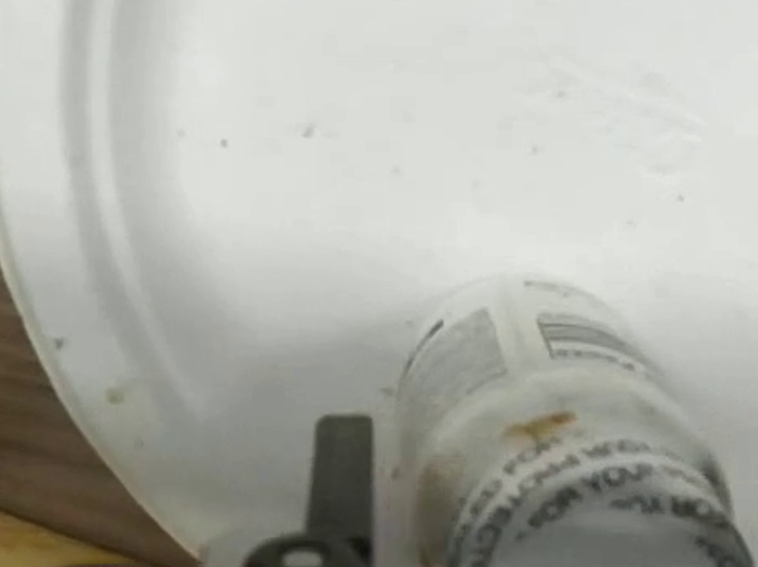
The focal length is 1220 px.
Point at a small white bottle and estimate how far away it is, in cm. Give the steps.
Pixel: (587, 566)
Edges: (424, 564), (712, 459)
Span in the image = sqrt((712 - 424)**2 + (564 - 459)**2) = 307 px
Physical span ~ 3.9 cm
Depth = focal length * physical span / span in the image = 1220 * 3.9 / 307 = 15.5 cm
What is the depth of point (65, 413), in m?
0.231
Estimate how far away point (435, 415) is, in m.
0.179
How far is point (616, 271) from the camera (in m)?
0.223
